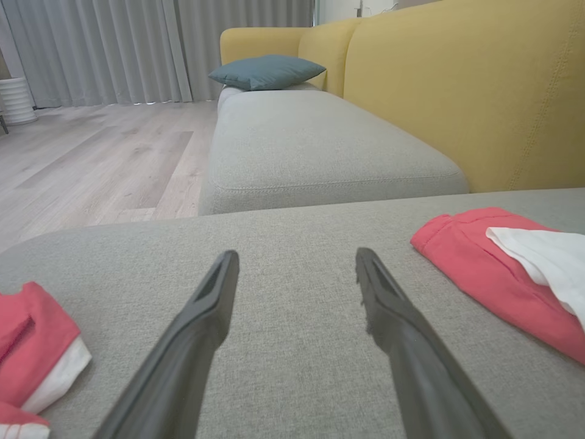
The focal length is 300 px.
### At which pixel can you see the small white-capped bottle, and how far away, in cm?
not in this picture

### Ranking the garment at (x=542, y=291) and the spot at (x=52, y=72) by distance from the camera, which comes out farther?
the spot at (x=52, y=72)

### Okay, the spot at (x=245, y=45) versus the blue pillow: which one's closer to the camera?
the blue pillow

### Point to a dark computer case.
dark computer case not visible

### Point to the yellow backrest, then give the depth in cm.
(x=514, y=91), 54.7 cm

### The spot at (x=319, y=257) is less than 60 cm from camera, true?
yes

